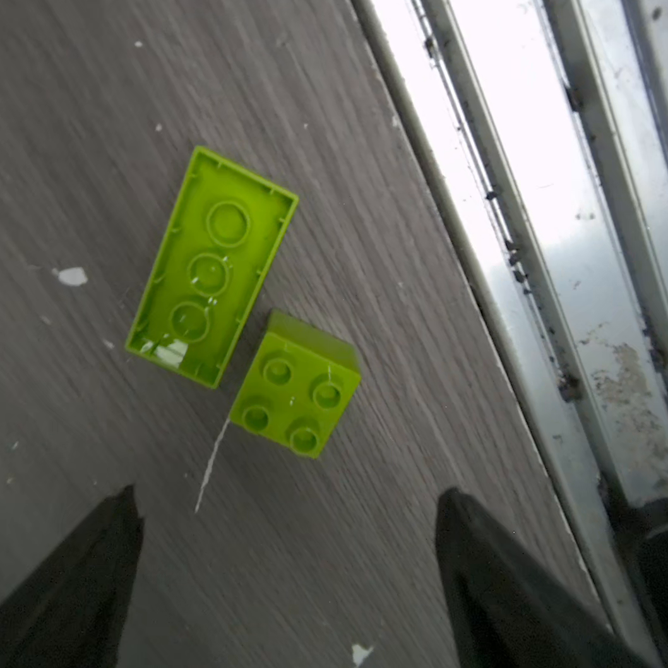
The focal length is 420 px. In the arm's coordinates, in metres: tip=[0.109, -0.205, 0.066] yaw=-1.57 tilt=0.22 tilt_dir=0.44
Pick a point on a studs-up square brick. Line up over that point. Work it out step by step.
Studs-up square brick: at (295, 384)
Where the gripper would land: (290, 423)
Offset right in the image ≈ 0.001 m
Offset up in the image ≈ 0.012 m
Image right, in the arm's axes = (cos(yaw), sin(yaw)) = (cos(-1.57), sin(-1.57)) = (0.001, -1.000)
Image up, in the arm's axes = (-sin(yaw), cos(yaw)) = (1.000, 0.001)
Move = offset right × image right + offset up × image up = 0.001 × (0.001, -1.000) + 0.012 × (1.000, 0.001) = (0.012, -0.001) m
Goal = tip + move = (0.109, -0.205) + (0.012, -0.001) = (0.121, -0.206) m
Length of the move = √(0.012² + (-0.001)²) = 0.012 m
Lined up already (within 0.02 m)? 0.012 < 0.02, so yes
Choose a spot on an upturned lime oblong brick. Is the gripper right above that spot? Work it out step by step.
Upturned lime oblong brick: at (211, 266)
Where the gripper would land: (290, 423)
Offset right in the image ≈ -0.025 m
Offset up in the image ≈ 0.043 m
Image right, in the arm's axes = (cos(yaw), sin(yaw)) = (cos(-1.57), sin(-1.57)) = (0.001, -1.000)
Image up, in the arm's axes = (-sin(yaw), cos(yaw)) = (1.000, 0.001)
Move = offset right × image right + offset up × image up = -0.025 × (0.001, -1.000) + 0.043 × (1.000, 0.001) = (0.043, 0.025) m
Goal = tip + move = (0.109, -0.205) + (0.043, 0.025) = (0.152, -0.180) m
Length of the move = √(0.043² + 0.025²) = 0.050 m
Lined up (within 0.02 m)? 0.050 ≥ 0.02, so no
